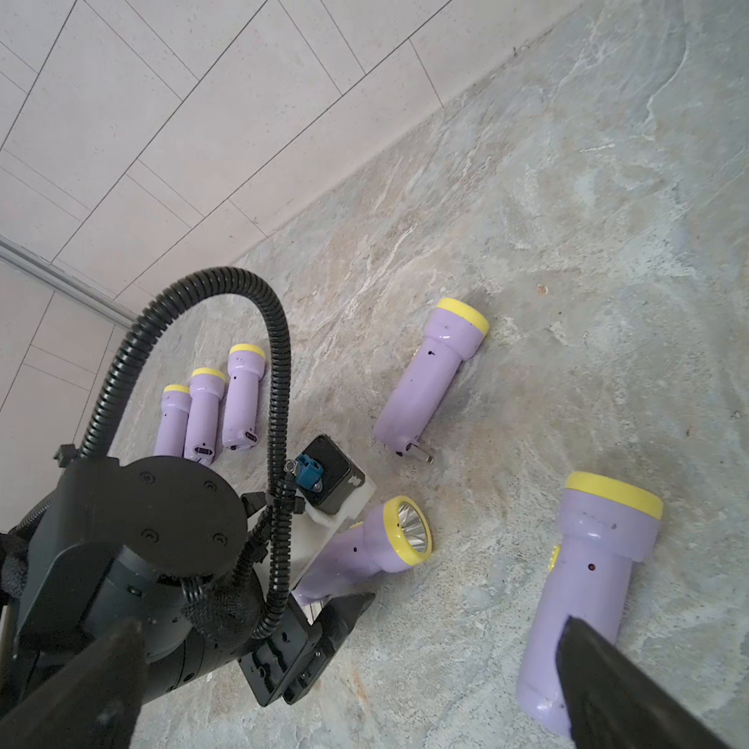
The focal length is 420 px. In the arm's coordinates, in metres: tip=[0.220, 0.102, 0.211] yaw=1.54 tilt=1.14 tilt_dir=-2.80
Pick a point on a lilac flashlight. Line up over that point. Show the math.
Lilac flashlight: pixel (607, 521)
Going straight down, the gripper lands at: (580, 659)
Gap right in the picture ≈ 0.036 m
Gap up in the picture ≈ 0.054 m
Picture right, in the arm's axes = (cos(yaw), sin(yaw)) = (cos(1.54), sin(1.54)) = (0.031, 1.000)
Picture up, in the arm's axes = (-sin(yaw), cos(yaw)) = (-1.000, 0.031)
Move = gap right × picture right + gap up × picture up = 0.036 × (0.031, 1.000) + 0.054 × (-1.000, 0.031) = (-0.053, 0.038) m
Target = tip + move = (0.220, 0.102) + (-0.053, 0.038) = (0.167, 0.140) m
Length of the move = √((-0.053)² + 0.038²) = 0.065 m
Lined up already (within 0.02 m)? 0.065 ≥ 0.02, so no
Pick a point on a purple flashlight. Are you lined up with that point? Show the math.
Purple flashlight: pixel (457, 329)
Going straight down, the gripper lands at: (580, 659)
Gap right in the picture ≈ -0.025 m
Gap up in the picture ≈ 0.204 m
Picture right, in the arm's axes = (cos(yaw), sin(yaw)) = (cos(1.54), sin(1.54)) = (0.031, 1.000)
Picture up, in the arm's axes = (-sin(yaw), cos(yaw)) = (-1.000, 0.031)
Move = gap right × picture right + gap up × picture up = -0.025 × (0.031, 1.000) + 0.204 × (-1.000, 0.031) = (-0.205, -0.019) m
Target = tip + move = (0.220, 0.102) + (-0.205, -0.019) = (0.015, 0.083) m
Length of the move = √((-0.205)² + (-0.019)²) = 0.206 m
Lined up (within 0.02 m)? 0.206 ≥ 0.02, so no
